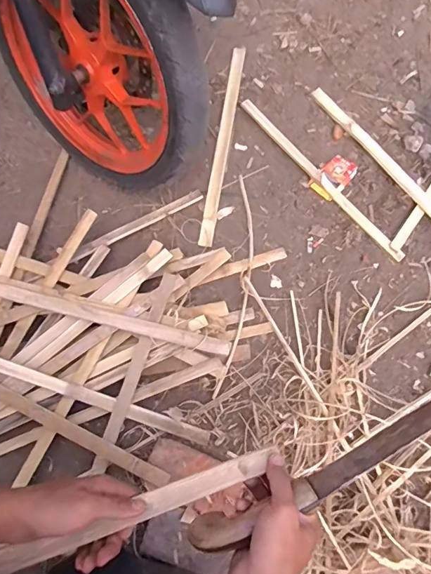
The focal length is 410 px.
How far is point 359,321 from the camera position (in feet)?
2.711

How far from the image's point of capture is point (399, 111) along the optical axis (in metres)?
0.992

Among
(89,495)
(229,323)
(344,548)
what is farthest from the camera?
(229,323)

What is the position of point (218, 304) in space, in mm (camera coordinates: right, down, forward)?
(7, 37, 837)

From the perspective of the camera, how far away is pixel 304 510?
40.5 centimetres

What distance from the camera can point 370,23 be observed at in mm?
1088

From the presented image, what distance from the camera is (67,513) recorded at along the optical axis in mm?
397

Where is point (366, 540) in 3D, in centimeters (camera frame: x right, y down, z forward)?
(24.5, 41.0, 64.5)

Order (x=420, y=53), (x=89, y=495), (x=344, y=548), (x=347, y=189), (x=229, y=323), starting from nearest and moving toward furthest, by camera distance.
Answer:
(x=89, y=495) < (x=344, y=548) < (x=229, y=323) < (x=347, y=189) < (x=420, y=53)

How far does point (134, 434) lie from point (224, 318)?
0.281m

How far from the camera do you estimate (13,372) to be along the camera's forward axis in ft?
2.449

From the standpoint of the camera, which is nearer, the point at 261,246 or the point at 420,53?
the point at 261,246

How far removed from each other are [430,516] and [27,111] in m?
1.206

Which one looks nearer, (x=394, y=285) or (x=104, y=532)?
(x=104, y=532)

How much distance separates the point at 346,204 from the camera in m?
0.911

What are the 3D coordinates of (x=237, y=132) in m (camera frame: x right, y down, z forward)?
(0.053, -0.367, 0.982)

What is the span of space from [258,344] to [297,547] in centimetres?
47.8

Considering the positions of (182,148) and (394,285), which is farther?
(394,285)

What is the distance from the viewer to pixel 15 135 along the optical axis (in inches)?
39.41

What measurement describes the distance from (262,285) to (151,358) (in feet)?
0.895

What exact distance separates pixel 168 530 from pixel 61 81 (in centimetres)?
77.7

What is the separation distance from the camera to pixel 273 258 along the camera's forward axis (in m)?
0.880

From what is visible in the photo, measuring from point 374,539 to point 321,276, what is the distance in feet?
1.586
